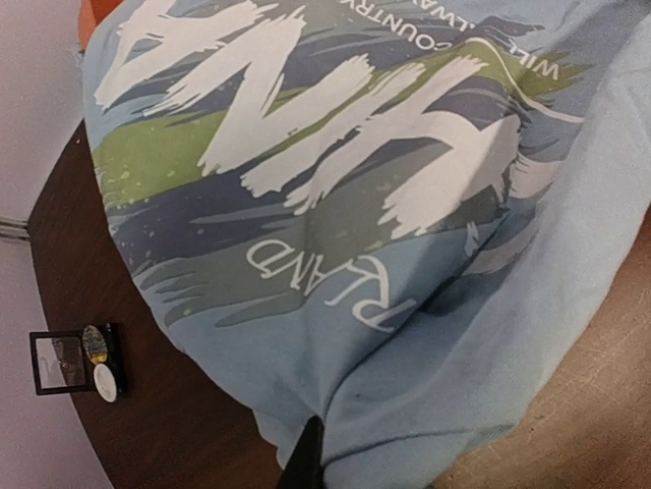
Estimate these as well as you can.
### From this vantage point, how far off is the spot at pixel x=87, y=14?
About 22.3 cm.

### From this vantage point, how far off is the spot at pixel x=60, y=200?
About 37.7 cm.

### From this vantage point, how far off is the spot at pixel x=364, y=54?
About 16.6 cm.

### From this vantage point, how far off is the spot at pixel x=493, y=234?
About 12.7 cm.

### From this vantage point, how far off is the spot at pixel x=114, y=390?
About 27.6 cm.

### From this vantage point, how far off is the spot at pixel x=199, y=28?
About 15.4 cm.

